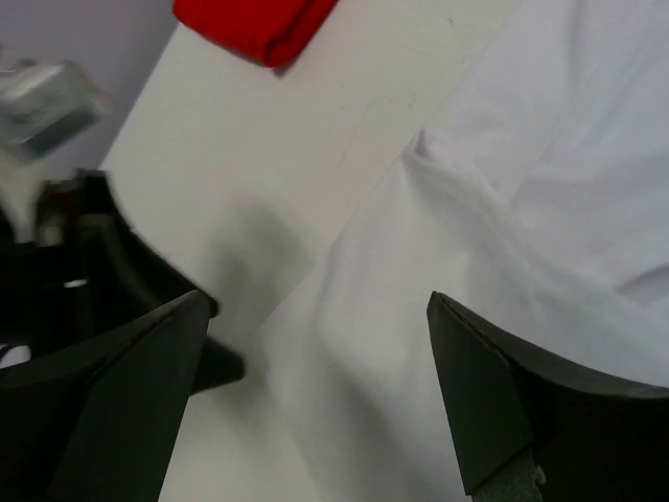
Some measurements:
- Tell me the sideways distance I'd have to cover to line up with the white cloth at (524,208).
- 0.103 m right
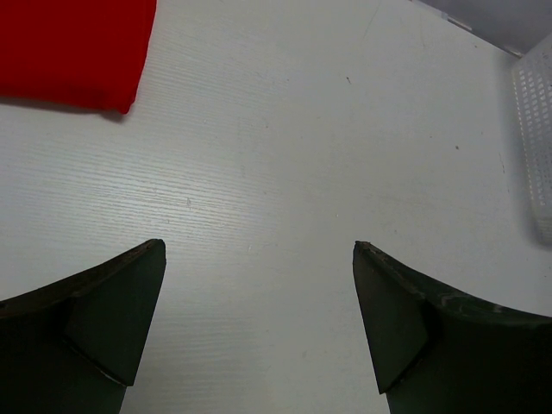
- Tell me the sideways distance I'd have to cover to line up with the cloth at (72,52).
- 0.154 m left
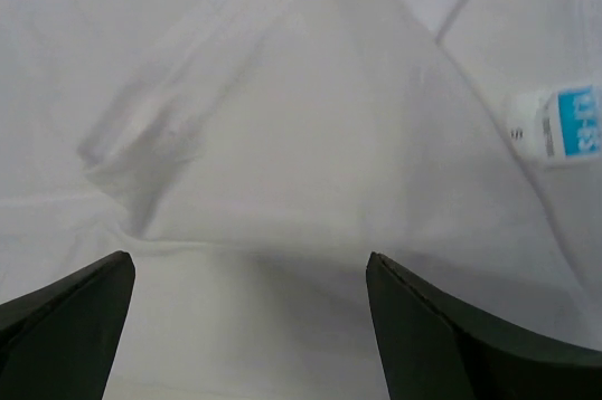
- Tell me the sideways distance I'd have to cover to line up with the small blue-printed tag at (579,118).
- 0.108 m right
